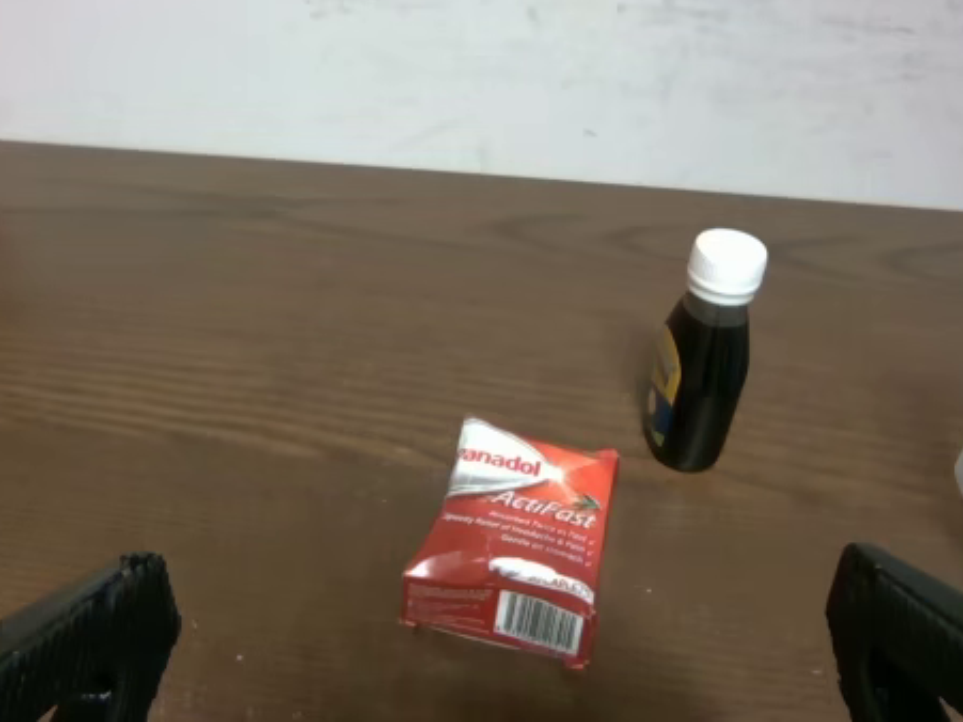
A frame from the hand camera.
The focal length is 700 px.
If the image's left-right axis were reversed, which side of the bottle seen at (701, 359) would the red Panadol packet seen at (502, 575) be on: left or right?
Right.
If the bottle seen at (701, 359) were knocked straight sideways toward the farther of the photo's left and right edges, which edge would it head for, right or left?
Left.
